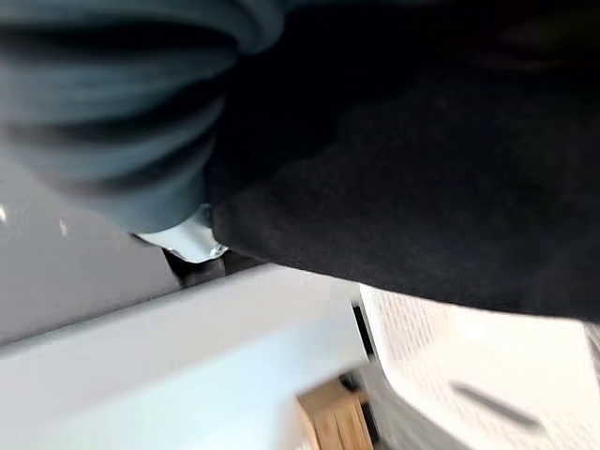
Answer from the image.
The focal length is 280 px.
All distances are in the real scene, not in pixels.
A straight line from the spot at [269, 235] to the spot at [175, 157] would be 33 mm long.
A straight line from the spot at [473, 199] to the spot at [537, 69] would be 38 mm long.
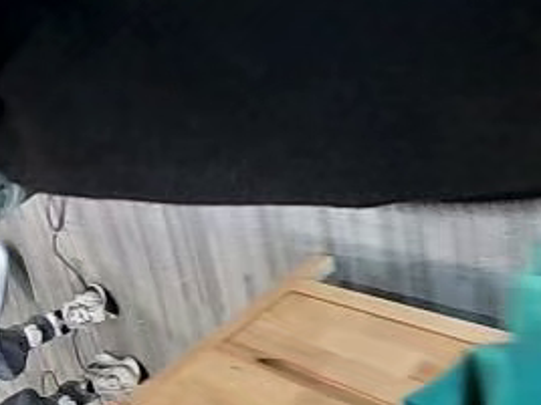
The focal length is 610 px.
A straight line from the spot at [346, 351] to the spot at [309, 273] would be 208 mm long.
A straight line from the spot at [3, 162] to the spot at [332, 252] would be 959 mm long.
